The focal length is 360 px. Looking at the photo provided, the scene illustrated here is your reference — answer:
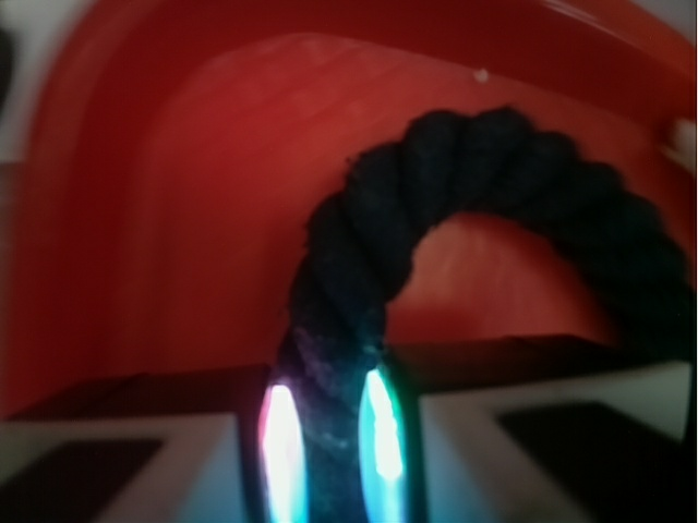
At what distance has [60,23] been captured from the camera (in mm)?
80

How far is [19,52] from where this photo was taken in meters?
0.080

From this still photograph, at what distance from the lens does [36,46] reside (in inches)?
3.16
